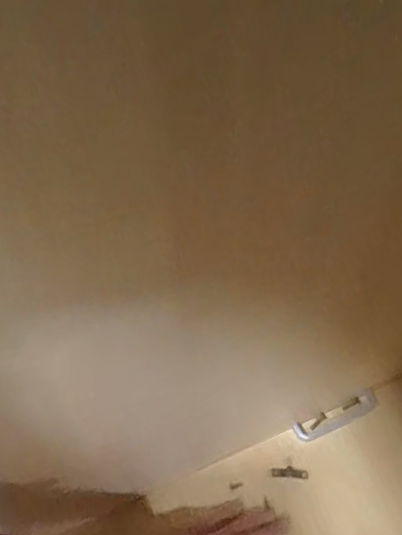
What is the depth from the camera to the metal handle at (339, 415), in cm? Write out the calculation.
Opposite edges: (295, 436), (376, 398)
Actual size across the line of sight ≈ 9.9 cm
Size in the image = √((376 − 295)² + (436 − 398)²) = 89 px
Focal length ≈ 580 px
Depth = focal length × actual size / size in the image = 580 × 9.9 / 89 = 64.5 cm
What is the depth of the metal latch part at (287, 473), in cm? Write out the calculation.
Opposite edges: (270, 470), (308, 473)
Actual size across the line of sight ≈ 4.0 cm
Size in the image = √((308 − 270)² + (473 − 470)²) = 38 px
Depth = focal length × actual size / size in the image = 580 × 4.0 / 38 = 61.1 cm
